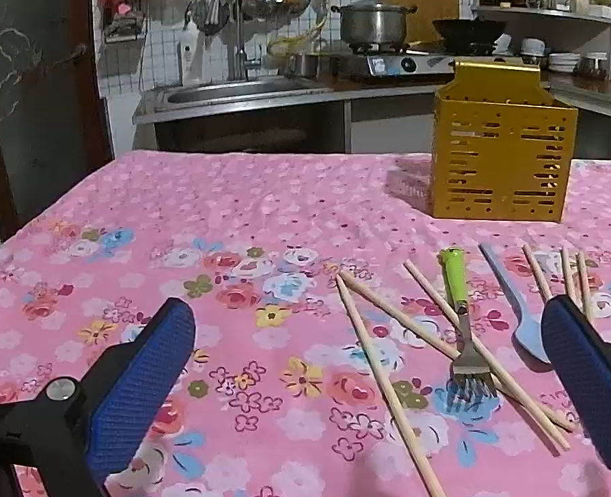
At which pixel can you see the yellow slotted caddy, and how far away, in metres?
(504, 165), 0.399 metres

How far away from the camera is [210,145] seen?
1.207 metres

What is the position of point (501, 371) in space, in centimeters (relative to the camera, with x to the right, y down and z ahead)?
(12.0, 8.2, 23.9)

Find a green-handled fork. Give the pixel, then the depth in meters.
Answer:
(461, 329), 0.280 meters

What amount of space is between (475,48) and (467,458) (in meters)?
1.629

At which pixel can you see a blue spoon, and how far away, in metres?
(523, 318), 0.283 metres

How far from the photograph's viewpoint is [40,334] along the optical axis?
292mm

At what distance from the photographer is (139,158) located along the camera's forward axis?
646 mm

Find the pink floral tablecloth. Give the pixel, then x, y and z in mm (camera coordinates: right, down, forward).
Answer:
(228, 226), at (-82, -22, 446)

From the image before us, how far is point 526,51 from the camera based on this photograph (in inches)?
69.55

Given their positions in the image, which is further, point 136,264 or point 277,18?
point 277,18

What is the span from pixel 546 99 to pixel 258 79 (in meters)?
1.260

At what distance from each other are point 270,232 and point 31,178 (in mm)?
1626

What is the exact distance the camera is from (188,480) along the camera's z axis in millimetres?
196

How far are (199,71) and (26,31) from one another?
2.551ft

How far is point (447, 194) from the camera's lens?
0.429 metres

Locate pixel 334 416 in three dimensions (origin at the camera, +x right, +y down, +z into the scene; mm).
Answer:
(14, 99, 233)

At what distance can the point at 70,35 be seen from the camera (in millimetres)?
1320

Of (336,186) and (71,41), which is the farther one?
(71,41)

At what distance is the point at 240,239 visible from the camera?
16.30 inches

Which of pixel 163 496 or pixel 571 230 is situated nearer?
pixel 163 496
